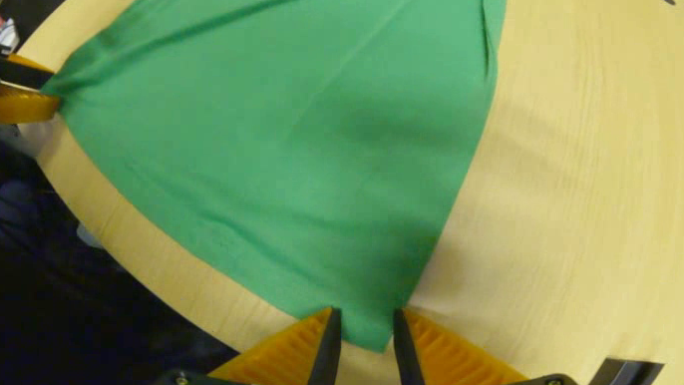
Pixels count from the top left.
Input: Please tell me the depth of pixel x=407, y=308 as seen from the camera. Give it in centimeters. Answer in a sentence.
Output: It's 14.0 cm away.
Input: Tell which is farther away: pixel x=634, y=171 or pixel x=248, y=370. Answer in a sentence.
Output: I think pixel x=634, y=171.
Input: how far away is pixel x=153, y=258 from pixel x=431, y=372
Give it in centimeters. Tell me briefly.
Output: Roughly 16.5 cm.
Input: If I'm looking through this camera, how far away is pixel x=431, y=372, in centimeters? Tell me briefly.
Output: 9.0 cm.
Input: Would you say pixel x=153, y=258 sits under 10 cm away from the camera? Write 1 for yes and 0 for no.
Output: 0
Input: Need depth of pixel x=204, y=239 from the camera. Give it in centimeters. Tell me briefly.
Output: Close to 16.5 cm.
